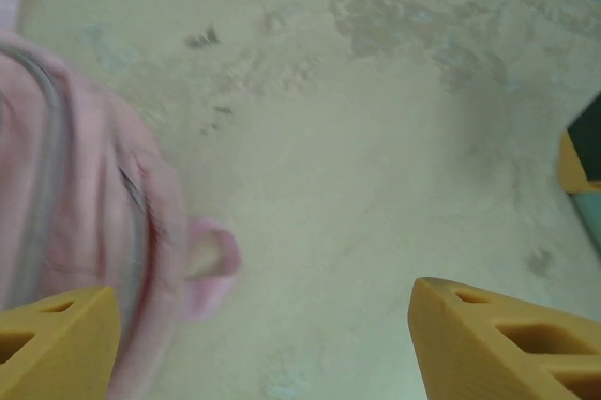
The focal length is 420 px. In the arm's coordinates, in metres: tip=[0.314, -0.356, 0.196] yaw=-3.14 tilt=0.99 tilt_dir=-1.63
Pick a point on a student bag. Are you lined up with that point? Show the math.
Student bag: pixel (14, 183)
Going straight down, the gripper lands at: (228, 357)
Error right in the picture ≈ -0.109 m
Error up in the picture ≈ 0.068 m
Picture right, in the arm's axes = (cos(yaw), sin(yaw)) = (cos(-3.14), sin(-3.14)) = (-1.000, -0.002)
Picture up, in the arm's axes = (-sin(yaw), cos(yaw)) = (0.002, -1.000)
Move = error right × picture right + error up × picture up = -0.109 × (-1.000, -0.002) + 0.068 × (0.002, -1.000) = (0.109, -0.068) m
New position = tip + move = (0.314, -0.356) + (0.109, -0.068) = (0.423, -0.424) m
Length of the move = √(0.109² + (-0.068)²) = 0.128 m
Lined up (within 0.02 m)? 0.128 ≥ 0.02, so no
